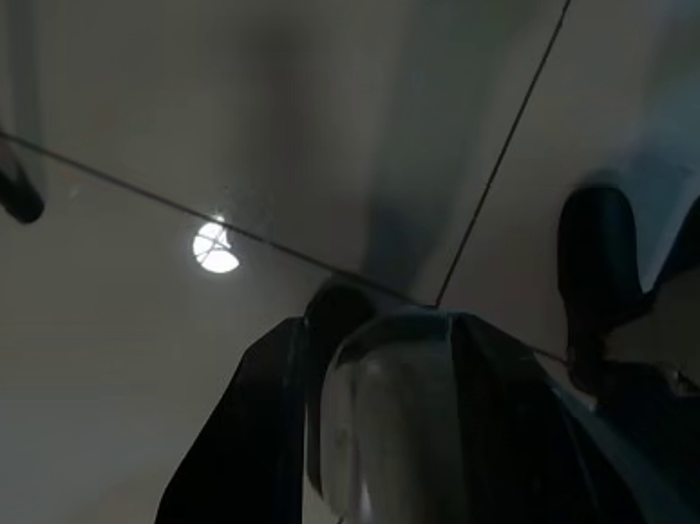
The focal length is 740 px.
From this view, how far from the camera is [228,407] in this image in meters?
0.080

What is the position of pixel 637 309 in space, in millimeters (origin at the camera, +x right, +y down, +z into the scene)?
(218, 37, 564)

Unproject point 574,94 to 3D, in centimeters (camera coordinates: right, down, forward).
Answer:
(19.5, -14.6, 64.9)

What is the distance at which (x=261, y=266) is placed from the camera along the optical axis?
64.1 centimetres

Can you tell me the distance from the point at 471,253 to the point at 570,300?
97 mm

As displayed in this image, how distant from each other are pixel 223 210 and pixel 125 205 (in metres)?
0.081

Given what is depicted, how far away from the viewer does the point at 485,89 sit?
0.638 meters

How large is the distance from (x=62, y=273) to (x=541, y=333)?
0.429 metres

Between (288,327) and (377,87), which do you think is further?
(377,87)

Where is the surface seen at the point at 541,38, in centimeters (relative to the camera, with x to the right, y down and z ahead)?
(16.4, -19.1, 63.6)

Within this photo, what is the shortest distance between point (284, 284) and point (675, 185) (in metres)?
0.365

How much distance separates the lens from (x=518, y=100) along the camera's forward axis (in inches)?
25.32

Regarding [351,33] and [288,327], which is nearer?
[288,327]

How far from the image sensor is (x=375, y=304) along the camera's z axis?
0.660 metres

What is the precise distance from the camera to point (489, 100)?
640 millimetres

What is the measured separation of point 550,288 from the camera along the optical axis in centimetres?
67.9

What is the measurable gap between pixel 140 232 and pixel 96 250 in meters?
0.039

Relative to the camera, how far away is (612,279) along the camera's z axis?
0.631m

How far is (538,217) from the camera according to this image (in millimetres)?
665

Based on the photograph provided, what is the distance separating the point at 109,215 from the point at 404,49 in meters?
0.284
